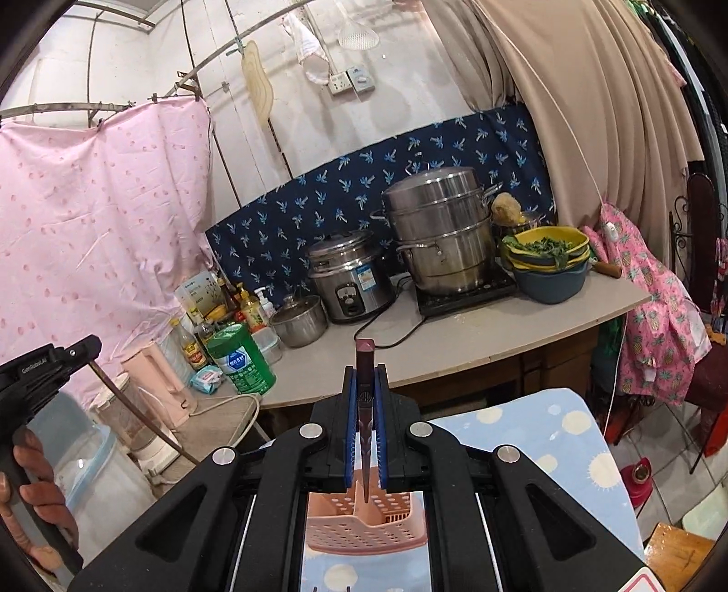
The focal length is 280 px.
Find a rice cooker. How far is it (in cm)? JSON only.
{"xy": [350, 278], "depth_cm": 84.0}
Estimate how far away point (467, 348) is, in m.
0.599
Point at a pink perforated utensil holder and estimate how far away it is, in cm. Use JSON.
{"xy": [342, 525], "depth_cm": 24.2}
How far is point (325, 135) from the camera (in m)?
1.008
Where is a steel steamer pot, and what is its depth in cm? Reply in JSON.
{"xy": [438, 210], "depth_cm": 64.0}
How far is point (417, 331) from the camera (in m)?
0.737
